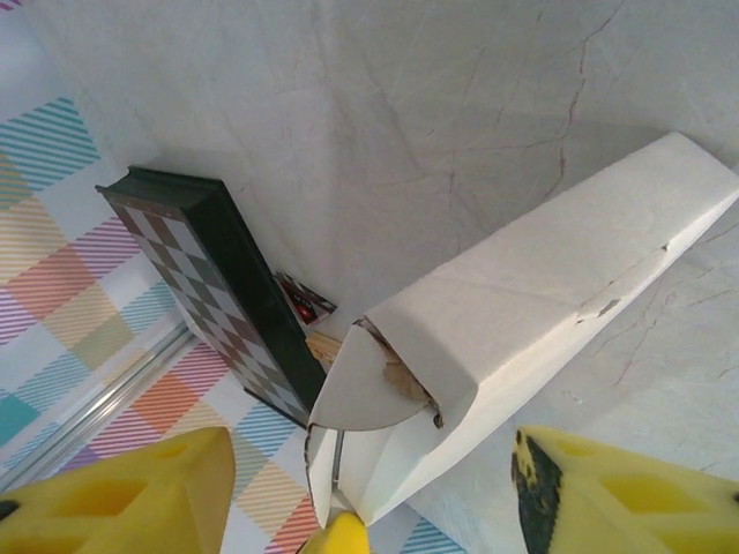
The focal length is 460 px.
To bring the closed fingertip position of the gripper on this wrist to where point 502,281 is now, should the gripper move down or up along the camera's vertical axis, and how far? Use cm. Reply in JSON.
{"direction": "up", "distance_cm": 3.4}

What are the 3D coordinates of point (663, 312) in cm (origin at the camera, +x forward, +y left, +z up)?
(19.8, -13.2, -1.5)

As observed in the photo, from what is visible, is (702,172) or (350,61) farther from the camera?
(350,61)

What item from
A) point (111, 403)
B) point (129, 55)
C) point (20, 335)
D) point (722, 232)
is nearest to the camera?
point (722, 232)

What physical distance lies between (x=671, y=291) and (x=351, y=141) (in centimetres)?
16.9

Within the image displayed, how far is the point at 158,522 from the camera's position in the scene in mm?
63

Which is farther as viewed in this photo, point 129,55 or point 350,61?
point 129,55

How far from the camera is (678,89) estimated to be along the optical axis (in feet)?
0.46

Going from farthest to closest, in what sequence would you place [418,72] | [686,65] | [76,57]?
[76,57] > [418,72] > [686,65]

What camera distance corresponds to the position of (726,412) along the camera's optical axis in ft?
0.69

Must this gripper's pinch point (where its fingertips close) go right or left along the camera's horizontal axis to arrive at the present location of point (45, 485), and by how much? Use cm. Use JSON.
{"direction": "left", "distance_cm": 5.0}

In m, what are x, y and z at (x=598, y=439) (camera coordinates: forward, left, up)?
(0.286, -0.149, -0.102)

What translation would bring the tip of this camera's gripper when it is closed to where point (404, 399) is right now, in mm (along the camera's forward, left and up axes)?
(10, -8, 8)

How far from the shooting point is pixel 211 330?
558mm

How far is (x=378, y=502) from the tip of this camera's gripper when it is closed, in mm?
126

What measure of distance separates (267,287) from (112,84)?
0.22 m

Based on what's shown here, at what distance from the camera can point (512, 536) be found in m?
0.51

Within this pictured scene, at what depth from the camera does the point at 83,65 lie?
1.289 ft

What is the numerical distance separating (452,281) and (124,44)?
34.0 centimetres

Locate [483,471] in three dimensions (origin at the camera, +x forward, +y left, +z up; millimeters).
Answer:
(434, -115, -186)

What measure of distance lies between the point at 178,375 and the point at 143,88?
25.04 inches

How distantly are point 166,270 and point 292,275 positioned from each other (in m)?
0.18

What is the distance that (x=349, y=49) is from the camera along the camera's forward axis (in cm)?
20.9

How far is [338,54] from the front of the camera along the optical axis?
21.5 cm

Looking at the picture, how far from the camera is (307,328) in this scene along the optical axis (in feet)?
1.54

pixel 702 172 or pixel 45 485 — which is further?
pixel 702 172

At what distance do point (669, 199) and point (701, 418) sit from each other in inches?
5.95
